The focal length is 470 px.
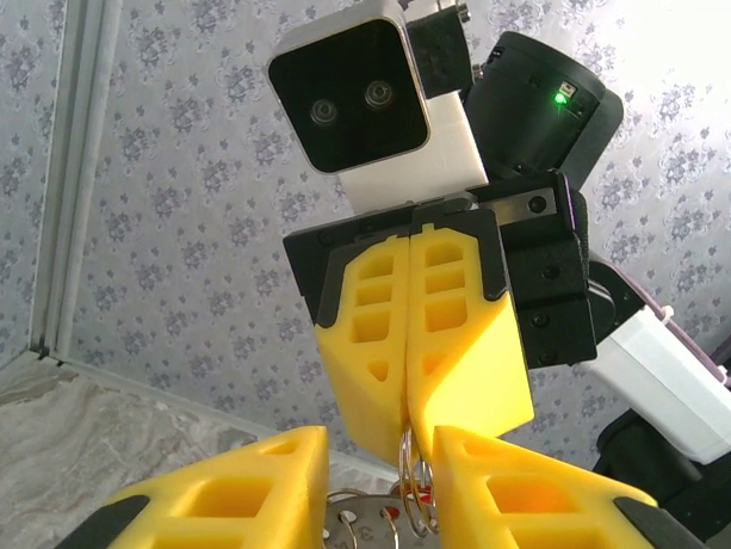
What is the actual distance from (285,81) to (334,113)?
0.057 feet

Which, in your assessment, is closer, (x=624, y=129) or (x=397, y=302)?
(x=397, y=302)

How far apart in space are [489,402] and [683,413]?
303 millimetres

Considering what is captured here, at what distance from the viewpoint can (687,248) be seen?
66.3 cm

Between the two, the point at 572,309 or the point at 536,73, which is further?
the point at 536,73

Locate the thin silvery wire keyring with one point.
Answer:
(412, 466)

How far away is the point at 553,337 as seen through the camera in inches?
6.44

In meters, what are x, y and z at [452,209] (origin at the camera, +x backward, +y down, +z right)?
(-0.146, -0.020, 0.027)

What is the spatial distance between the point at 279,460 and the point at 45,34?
2.134 ft

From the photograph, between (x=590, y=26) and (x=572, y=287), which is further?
(x=590, y=26)

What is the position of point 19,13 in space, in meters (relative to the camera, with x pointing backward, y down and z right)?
(-0.488, -0.270, -0.358)

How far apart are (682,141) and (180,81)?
26.03 inches

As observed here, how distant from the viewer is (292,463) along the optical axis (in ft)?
0.242

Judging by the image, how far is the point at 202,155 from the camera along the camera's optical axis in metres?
0.647

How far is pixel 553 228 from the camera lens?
0.531 feet

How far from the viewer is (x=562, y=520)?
58 millimetres

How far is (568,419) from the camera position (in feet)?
2.623

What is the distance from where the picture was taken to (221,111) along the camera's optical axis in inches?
24.44
